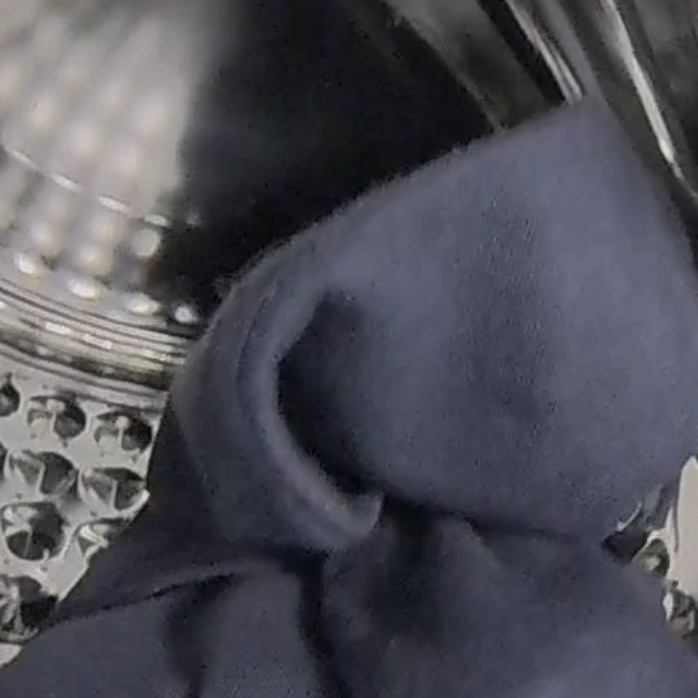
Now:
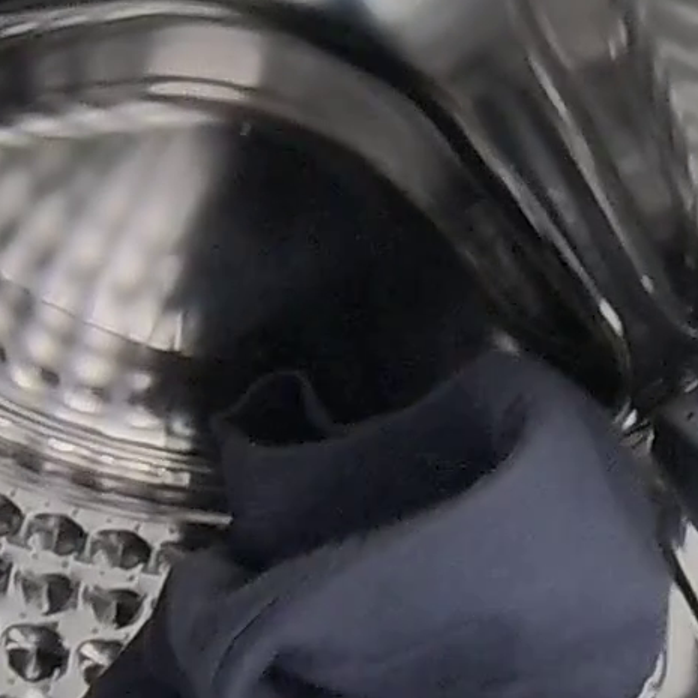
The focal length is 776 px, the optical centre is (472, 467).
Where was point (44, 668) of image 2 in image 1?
[40, 549]
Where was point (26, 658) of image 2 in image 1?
[22, 540]
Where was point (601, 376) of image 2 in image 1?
hidden
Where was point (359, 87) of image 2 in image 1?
out of view
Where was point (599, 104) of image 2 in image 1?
out of view
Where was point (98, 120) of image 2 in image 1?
out of view
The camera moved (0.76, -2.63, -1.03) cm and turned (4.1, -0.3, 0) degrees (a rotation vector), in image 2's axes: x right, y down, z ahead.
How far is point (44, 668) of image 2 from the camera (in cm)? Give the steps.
In image 1: (40, 549)
Lens distortion: too large to triangulate
Estimated depth: about 24.9 cm
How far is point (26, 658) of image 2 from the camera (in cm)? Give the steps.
In image 1: (22, 540)
Lens distortion: too large to triangulate
Estimated depth: about 24.7 cm
